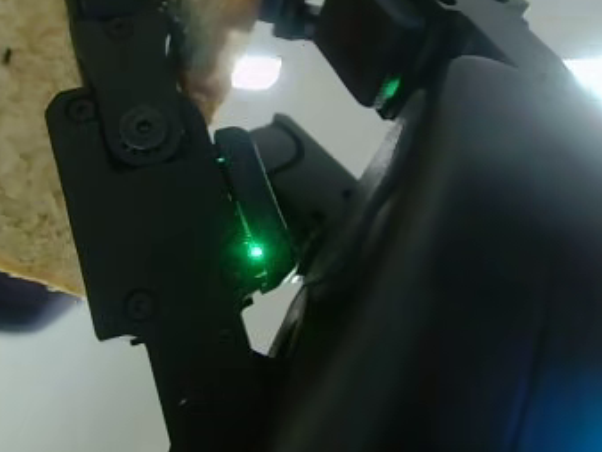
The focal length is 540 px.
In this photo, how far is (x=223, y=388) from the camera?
73mm

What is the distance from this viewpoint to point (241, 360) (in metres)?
0.07

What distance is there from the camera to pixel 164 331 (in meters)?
0.07

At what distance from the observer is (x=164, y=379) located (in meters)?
0.07

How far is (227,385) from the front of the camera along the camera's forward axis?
7.3 cm

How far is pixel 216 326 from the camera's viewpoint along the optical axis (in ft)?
0.24

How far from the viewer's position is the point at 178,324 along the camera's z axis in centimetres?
7.4
